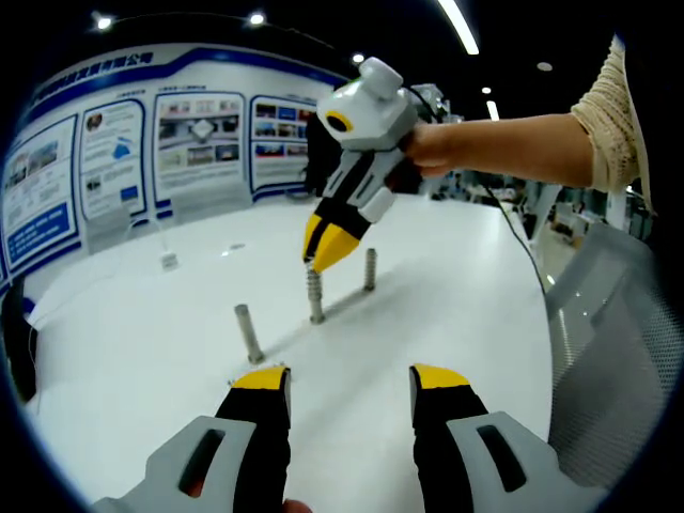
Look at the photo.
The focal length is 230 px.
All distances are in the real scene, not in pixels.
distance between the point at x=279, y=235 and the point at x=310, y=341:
410 millimetres
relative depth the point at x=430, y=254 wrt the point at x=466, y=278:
99 millimetres
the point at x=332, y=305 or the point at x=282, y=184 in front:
The point at x=332, y=305
